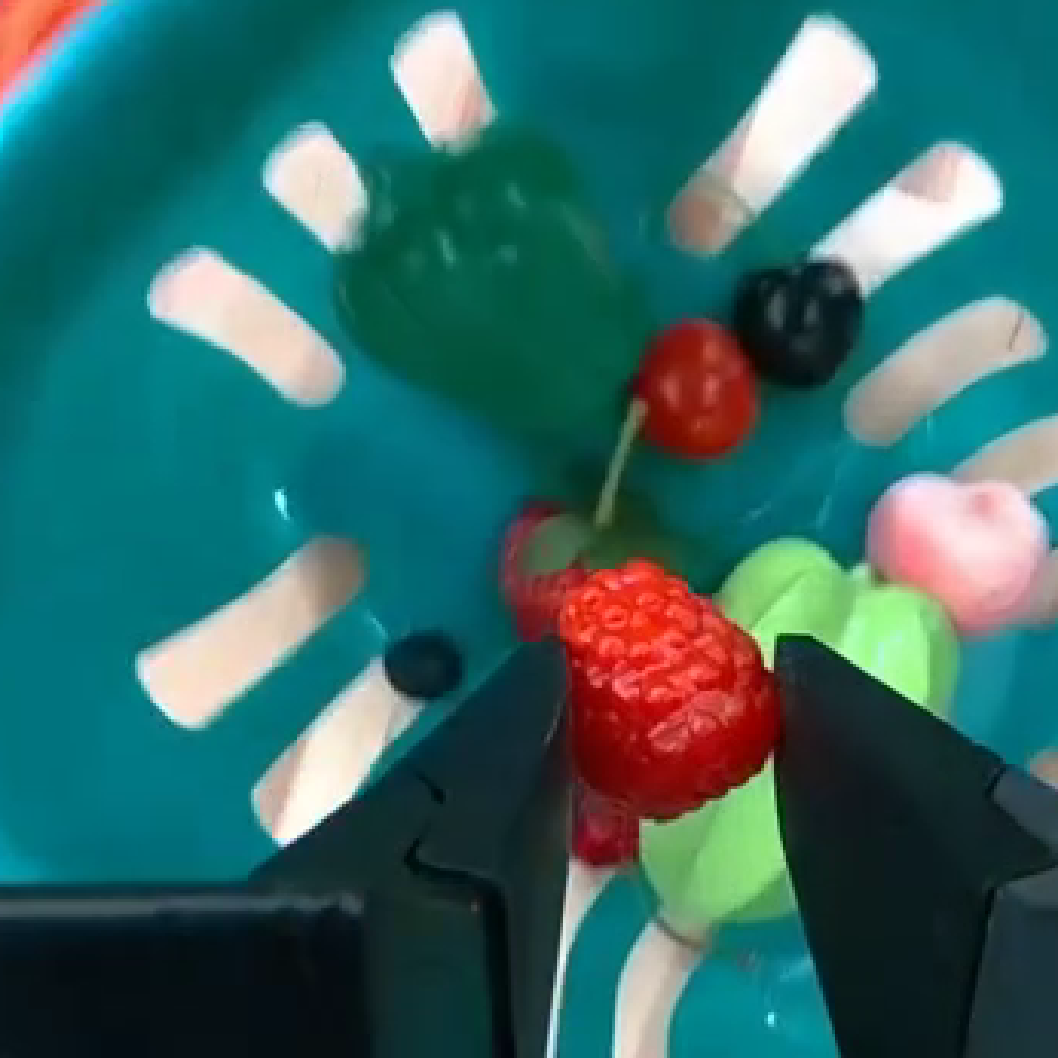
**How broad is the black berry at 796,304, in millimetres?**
24 mm wide.

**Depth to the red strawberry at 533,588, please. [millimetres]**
Depth: 174 mm.

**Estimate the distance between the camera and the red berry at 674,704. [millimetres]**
That's 98 mm.

